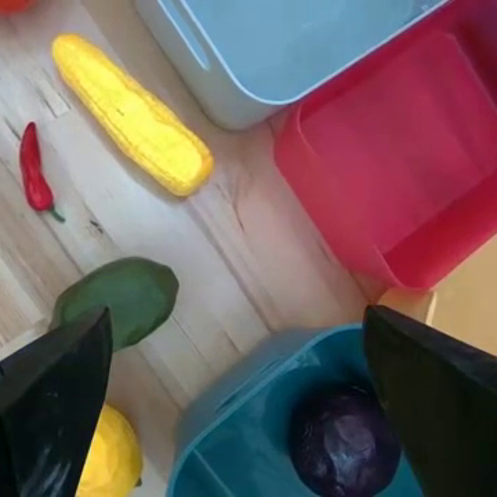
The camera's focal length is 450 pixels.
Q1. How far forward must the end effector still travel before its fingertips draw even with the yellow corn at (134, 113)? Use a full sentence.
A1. The remaining forward travel before the fingers are even with the yellow corn at (134, 113) is 16.9 centimeters.

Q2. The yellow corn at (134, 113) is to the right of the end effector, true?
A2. no

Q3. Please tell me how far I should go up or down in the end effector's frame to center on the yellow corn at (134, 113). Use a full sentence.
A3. The tool-frame vertical offset from the gripper line to the yellow corn at (134, 113) comes out to 3.9 centimeters up.

